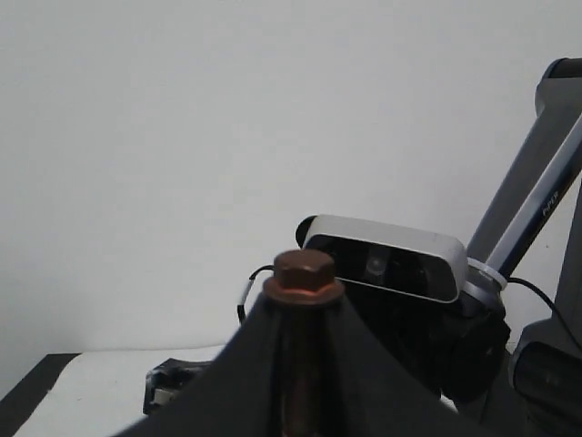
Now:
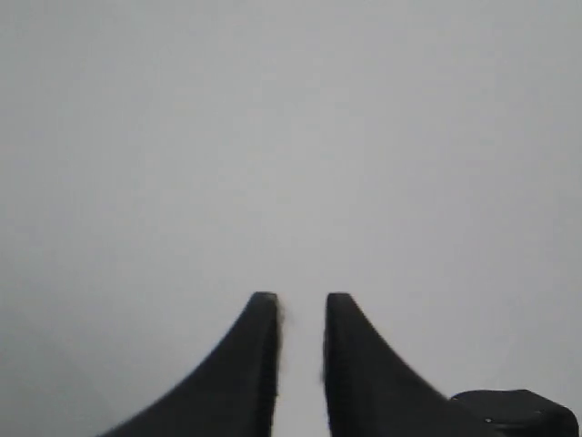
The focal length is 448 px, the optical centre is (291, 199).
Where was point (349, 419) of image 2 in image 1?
on the gripper
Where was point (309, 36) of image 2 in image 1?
out of view
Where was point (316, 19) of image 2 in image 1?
out of view
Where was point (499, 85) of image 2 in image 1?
out of view
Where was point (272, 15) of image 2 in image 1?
out of view
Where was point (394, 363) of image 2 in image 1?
on the gripper
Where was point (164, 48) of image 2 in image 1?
out of view
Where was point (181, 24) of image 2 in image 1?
out of view
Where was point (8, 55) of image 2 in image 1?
out of view
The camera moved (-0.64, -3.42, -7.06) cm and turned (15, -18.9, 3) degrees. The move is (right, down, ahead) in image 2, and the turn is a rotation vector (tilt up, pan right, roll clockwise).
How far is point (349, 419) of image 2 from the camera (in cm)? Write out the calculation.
In image 1: it moves with the camera, so can't triangulate
Depth ≈ 7.8 cm
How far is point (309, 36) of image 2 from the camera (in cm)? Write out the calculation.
In image 1: out of view, so can't triangulate
Depth ≈ 29.9 cm
